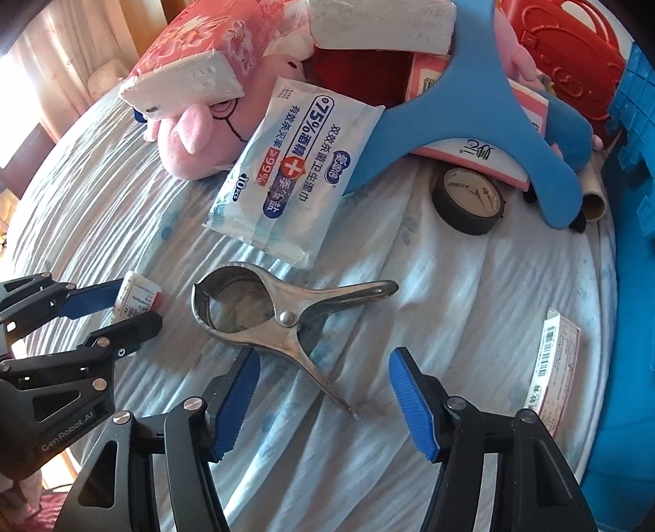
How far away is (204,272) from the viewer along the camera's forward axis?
16.7cm

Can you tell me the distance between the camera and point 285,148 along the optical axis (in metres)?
0.154

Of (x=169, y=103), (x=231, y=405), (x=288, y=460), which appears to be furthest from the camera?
(x=169, y=103)

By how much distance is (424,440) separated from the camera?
65 mm

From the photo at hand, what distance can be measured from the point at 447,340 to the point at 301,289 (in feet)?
0.304

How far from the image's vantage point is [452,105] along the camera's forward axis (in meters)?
0.149

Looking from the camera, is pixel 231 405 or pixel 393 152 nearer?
pixel 231 405

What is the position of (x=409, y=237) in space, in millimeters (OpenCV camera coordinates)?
(56, -20, 173)

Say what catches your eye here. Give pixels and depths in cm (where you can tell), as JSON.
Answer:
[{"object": "blue hanger", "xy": [478, 104]}, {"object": "black tape roll", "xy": [468, 202], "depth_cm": 18.1}, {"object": "metal spring clamp", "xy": [283, 318], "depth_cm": 13.2}, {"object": "small paper box", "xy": [556, 358]}]

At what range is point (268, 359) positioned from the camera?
0.465ft

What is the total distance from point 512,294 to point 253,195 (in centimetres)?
19.0

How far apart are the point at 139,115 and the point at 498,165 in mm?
416

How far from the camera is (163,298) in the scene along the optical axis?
159 millimetres

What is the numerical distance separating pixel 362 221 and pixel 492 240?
0.338 feet

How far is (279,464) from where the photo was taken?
0.114 m

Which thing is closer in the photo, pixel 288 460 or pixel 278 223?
pixel 288 460

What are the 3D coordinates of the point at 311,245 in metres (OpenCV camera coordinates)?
(-0.010, -0.013, 0.168)

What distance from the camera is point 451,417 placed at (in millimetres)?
65
